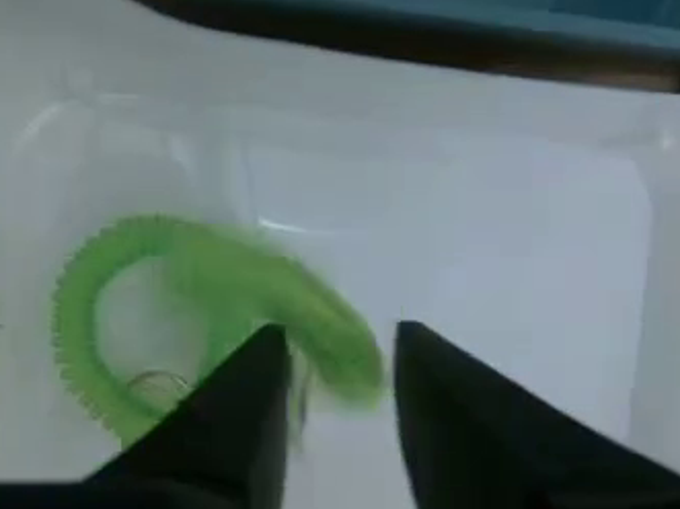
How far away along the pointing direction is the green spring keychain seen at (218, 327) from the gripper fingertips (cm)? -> 4.6 cm along the approach axis.
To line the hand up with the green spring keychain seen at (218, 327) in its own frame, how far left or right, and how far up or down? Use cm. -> Move the gripper 2.3 cm to the left and 2.1 cm down.
